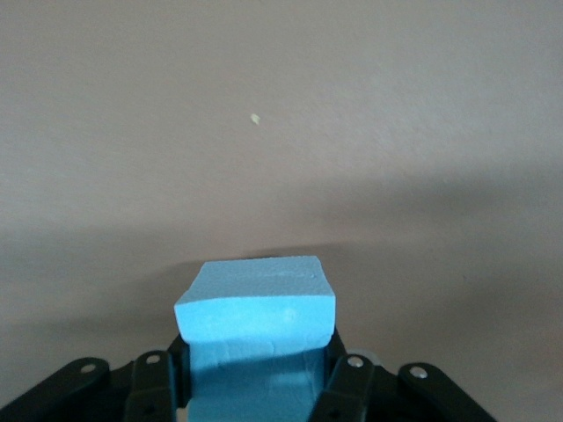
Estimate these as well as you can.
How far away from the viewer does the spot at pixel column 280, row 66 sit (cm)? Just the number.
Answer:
21.1
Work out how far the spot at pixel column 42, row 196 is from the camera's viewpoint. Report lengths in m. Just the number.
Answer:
0.195
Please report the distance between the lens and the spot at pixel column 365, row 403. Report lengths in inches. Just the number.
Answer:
3.6
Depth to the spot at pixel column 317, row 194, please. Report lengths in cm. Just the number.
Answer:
22.0
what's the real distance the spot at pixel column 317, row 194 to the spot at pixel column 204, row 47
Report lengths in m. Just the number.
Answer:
0.113
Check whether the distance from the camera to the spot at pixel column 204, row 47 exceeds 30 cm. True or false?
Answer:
false
